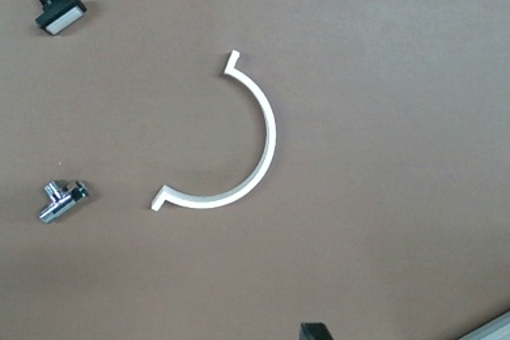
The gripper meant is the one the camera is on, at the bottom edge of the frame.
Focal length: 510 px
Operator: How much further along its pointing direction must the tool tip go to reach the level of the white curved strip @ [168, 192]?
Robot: 390 millimeters
